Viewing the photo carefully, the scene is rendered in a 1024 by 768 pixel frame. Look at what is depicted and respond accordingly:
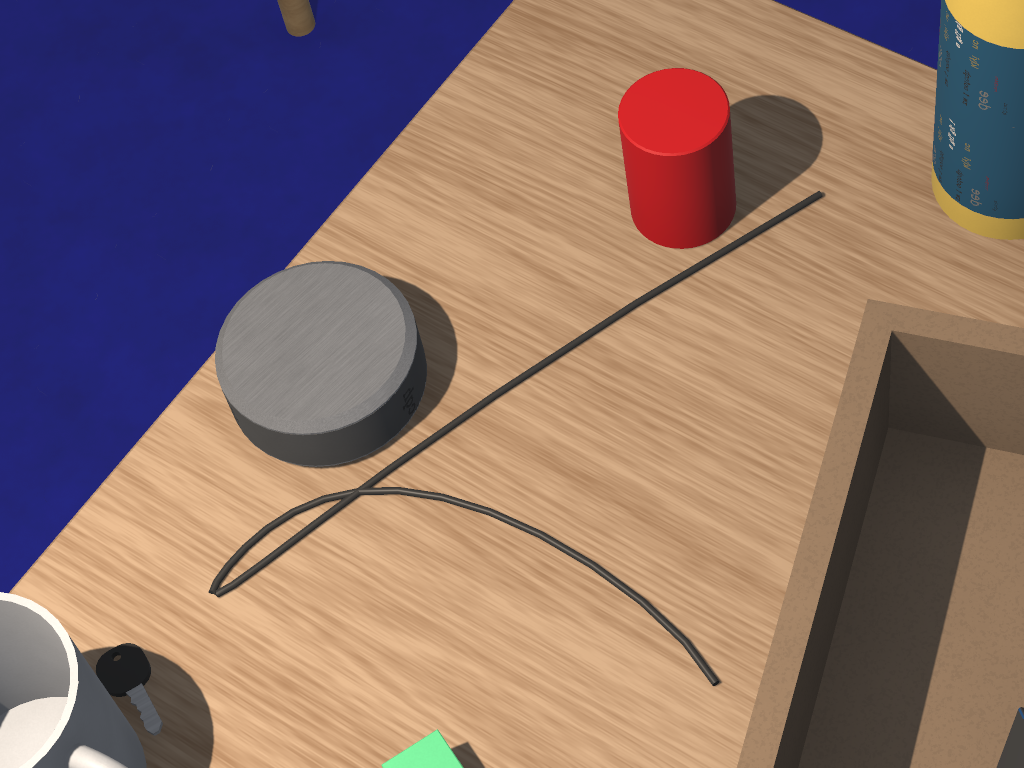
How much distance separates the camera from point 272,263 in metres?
1.94

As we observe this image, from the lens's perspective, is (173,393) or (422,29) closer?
(173,393)

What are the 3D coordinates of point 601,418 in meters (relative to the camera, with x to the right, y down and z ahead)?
(0.037, 0.014, 0.914)

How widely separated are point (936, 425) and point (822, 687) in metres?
0.12

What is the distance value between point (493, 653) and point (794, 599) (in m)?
0.14

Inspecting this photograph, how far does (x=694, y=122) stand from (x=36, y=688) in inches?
13.70

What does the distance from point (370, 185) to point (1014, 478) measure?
316 mm

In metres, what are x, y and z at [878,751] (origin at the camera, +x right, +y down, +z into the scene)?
(0.136, 0.136, 0.819)

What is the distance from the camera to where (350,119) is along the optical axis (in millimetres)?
2016

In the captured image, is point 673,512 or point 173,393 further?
point 173,393

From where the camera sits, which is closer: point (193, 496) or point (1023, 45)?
point (1023, 45)

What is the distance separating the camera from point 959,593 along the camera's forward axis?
0.85 m

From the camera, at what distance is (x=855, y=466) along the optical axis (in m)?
0.80

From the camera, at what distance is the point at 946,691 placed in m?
0.83

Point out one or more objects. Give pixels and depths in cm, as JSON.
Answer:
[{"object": "key", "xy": [129, 681], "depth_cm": 87.4}]

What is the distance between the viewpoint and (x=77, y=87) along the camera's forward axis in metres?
2.08

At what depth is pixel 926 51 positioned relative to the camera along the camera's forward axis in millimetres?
1974

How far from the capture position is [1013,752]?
731mm
